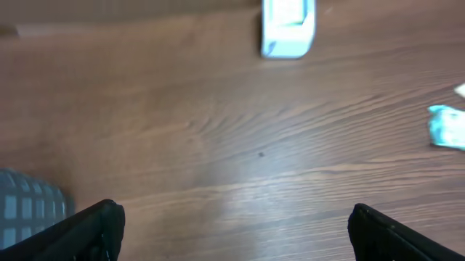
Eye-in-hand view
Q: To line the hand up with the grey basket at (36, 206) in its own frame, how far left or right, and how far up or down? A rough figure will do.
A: Go 24 centimeters left and 14 centimeters down.
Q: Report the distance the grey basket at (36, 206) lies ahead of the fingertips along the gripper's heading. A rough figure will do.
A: The grey basket at (36, 206): 14 centimeters.
